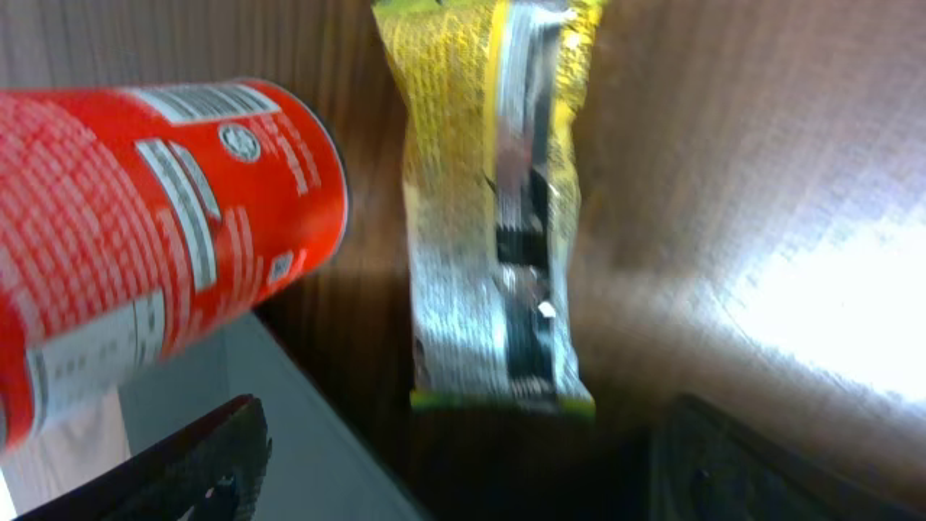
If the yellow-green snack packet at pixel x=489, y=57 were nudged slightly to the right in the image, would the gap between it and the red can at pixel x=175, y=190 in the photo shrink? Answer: no
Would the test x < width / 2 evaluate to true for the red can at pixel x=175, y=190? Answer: yes
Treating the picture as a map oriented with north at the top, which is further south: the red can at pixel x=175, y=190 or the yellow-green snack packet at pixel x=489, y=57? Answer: the red can
